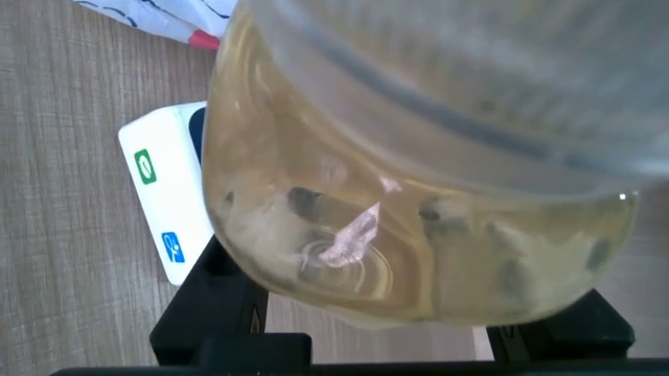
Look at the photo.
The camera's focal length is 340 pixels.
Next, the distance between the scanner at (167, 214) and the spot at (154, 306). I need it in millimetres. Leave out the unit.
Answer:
59
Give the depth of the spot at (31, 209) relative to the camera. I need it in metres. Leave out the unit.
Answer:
0.160
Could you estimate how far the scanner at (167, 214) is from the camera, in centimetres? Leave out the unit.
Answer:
17.5
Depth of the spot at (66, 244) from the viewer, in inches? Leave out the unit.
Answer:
6.6
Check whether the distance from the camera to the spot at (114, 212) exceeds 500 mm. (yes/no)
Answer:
No
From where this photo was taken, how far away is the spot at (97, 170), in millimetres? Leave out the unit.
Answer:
180
